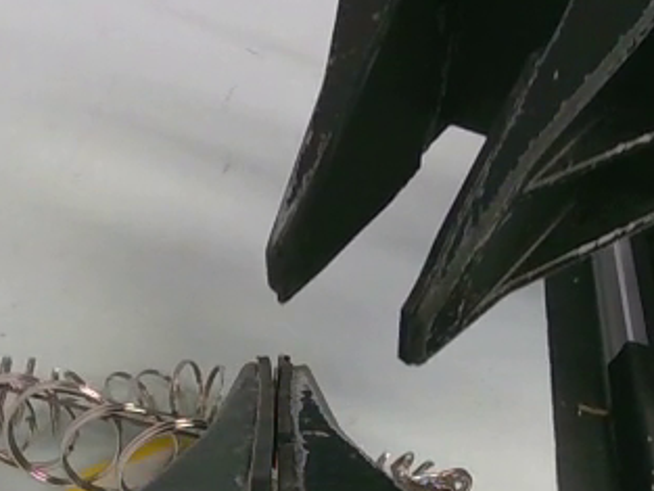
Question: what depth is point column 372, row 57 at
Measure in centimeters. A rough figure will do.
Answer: 17

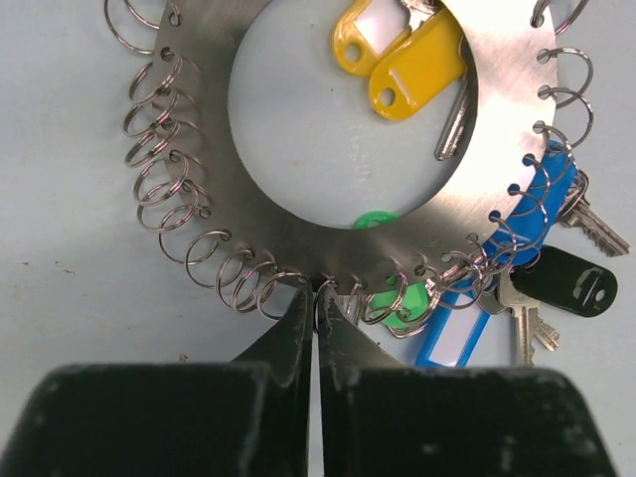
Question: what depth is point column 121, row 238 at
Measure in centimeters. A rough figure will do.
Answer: 15

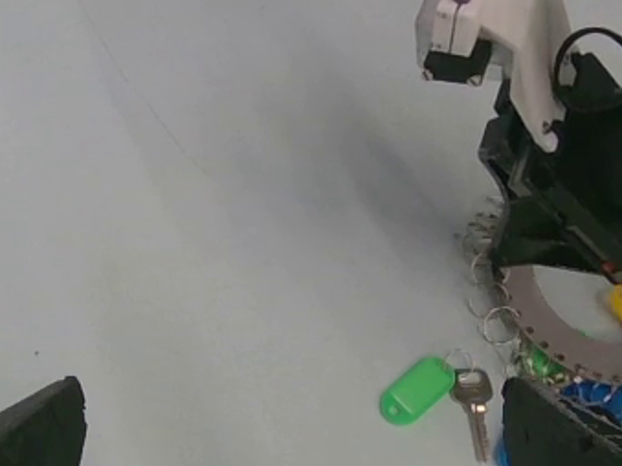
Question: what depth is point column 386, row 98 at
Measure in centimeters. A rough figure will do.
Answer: 48

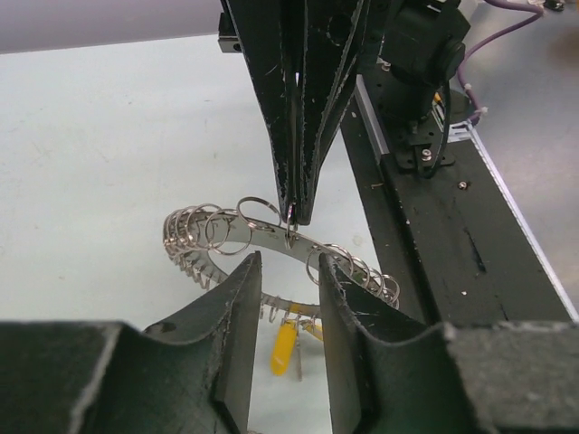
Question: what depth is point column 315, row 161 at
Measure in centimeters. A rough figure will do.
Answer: 15

